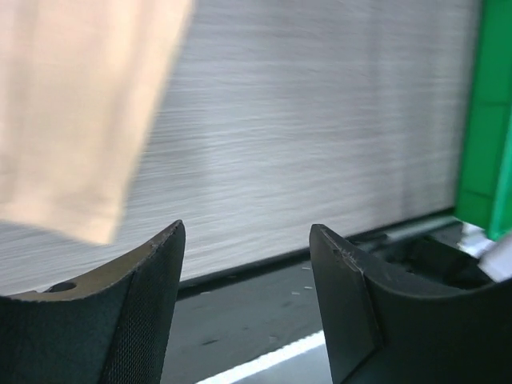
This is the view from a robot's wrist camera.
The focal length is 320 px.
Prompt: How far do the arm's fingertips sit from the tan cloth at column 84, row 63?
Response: About 0.187 metres

